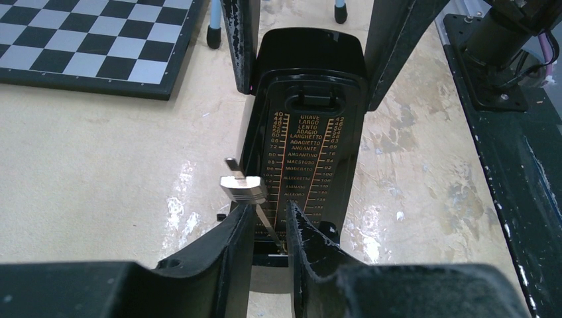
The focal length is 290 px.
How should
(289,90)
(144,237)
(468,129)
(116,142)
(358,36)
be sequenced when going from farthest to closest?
(358,36) → (468,129) → (116,142) → (144,237) → (289,90)

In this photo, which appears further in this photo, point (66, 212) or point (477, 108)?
point (477, 108)

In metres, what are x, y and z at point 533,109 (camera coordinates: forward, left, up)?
(0.372, -0.328, 0.069)

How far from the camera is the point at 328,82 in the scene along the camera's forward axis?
0.095 metres

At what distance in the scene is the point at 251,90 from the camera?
0.370 ft

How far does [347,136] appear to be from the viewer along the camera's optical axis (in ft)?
0.378

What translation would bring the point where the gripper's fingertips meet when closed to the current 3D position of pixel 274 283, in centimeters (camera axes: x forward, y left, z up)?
(6.6, 0.0, -6.7)

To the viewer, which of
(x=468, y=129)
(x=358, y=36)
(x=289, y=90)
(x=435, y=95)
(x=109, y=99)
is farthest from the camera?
(x=358, y=36)

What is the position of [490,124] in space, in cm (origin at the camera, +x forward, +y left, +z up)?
(35.6, -25.9, 4.6)

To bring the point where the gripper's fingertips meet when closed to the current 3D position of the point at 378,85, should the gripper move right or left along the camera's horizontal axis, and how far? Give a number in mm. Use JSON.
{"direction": "right", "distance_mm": 42}

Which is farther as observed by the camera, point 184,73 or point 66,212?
point 184,73

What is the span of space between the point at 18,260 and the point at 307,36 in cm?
29.3

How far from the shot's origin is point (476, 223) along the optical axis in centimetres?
29.0

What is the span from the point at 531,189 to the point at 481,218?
0.250ft

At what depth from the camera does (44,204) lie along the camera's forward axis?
259 mm

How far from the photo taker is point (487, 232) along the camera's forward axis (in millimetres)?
285

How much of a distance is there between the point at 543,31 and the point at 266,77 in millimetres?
410

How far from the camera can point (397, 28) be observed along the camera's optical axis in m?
0.087

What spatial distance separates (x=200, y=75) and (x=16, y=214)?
231 mm

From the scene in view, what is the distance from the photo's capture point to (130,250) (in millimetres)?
246

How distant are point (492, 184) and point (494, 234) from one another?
0.058 m

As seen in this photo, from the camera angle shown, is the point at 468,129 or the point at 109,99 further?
the point at 468,129

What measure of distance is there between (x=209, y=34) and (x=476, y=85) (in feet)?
1.188

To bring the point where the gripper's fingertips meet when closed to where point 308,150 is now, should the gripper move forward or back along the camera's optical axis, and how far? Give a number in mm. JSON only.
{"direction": "back", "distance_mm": 29}

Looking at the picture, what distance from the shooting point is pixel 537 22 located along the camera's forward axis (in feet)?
1.070

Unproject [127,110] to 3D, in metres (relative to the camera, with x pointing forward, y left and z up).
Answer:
(0.321, 0.179, 0.058)

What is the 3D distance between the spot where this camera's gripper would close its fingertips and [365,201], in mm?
170
